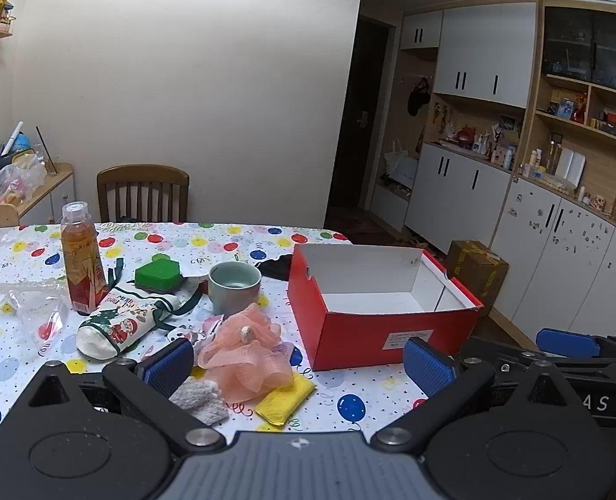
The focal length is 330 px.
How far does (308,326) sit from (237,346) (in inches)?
5.21

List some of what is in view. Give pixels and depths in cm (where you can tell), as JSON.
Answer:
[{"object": "grey fuzzy cloth", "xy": [199, 400], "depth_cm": 32.1}, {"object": "red box", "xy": [372, 324], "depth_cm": 41.1}, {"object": "pale green cup", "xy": [235, 285]}, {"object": "Christmas-print pouch", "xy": [123, 322], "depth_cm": 39.9}, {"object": "worktop", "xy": [223, 238], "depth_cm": 77.9}, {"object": "peach mesh bath pouf", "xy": [245, 353]}]

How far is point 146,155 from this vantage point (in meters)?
1.26

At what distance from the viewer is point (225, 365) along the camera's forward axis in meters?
0.35

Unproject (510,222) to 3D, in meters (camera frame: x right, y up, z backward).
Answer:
(1.292, 0.184, -1.790)

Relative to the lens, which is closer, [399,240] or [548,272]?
[548,272]

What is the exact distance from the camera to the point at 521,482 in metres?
0.04

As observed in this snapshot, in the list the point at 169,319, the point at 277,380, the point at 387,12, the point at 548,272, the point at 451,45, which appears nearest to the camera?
the point at 277,380

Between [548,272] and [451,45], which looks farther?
[451,45]

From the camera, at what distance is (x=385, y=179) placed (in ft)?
10.52

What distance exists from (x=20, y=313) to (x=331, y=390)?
0.51 meters

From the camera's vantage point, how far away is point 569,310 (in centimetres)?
136.9

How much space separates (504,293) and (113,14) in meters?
2.62

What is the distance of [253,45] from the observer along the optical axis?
1.20 m

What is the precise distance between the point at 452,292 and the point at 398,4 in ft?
10.37

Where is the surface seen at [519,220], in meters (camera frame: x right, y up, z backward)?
(1.318, 0.198, -1.728)

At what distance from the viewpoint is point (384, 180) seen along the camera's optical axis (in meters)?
3.21

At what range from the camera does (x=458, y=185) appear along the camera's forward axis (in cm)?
222.4
